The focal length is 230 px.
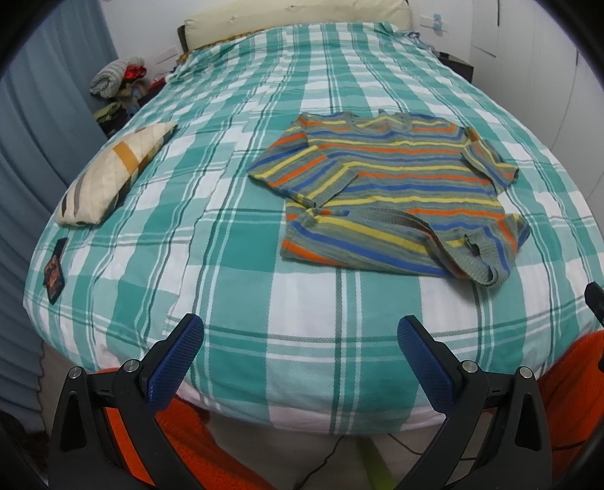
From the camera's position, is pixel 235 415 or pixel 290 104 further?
pixel 290 104

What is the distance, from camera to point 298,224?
0.957 ft

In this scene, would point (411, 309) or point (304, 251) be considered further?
point (304, 251)

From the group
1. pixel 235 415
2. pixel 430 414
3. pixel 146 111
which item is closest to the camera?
pixel 430 414

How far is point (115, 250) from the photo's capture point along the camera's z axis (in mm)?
348

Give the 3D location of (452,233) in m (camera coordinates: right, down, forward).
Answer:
(0.208, -0.021, 0.268)

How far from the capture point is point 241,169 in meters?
0.402

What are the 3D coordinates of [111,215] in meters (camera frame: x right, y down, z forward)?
(-0.444, -0.080, 0.414)

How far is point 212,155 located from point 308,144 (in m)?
0.206

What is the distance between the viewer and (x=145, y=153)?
0.483 metres

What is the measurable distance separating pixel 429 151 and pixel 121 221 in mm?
641

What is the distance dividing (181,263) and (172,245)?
0.147 ft

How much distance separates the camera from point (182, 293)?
0.279 m

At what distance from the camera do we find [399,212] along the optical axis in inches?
10.45

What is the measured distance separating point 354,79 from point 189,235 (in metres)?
0.739

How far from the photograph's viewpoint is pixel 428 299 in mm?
233

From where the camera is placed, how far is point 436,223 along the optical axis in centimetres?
28.1

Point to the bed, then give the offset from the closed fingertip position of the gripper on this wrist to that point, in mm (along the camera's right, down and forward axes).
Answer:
(242, 264), offset (-73, -16, 162)
